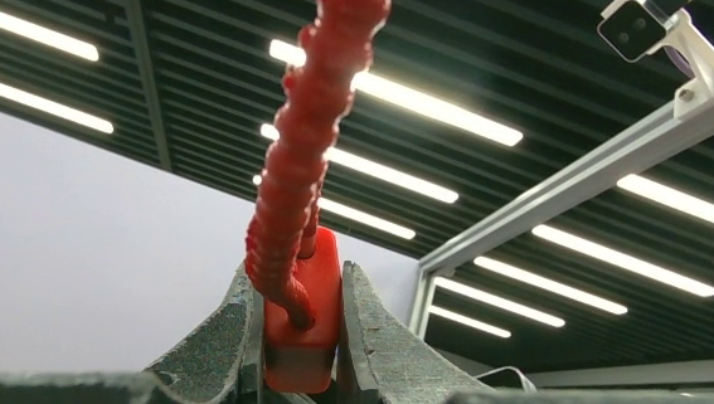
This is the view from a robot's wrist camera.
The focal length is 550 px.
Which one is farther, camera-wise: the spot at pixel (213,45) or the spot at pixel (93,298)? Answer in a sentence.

The spot at pixel (213,45) lies farther out.

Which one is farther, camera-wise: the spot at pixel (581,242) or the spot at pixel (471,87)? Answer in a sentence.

The spot at pixel (581,242) lies farther out.

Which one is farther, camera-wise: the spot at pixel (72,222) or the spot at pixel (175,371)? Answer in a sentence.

The spot at pixel (72,222) lies farther out.

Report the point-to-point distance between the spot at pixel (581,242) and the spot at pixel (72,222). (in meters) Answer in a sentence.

It comes to 3.04 meters.

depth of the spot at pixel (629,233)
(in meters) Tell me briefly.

Looks like 3.15 meters.

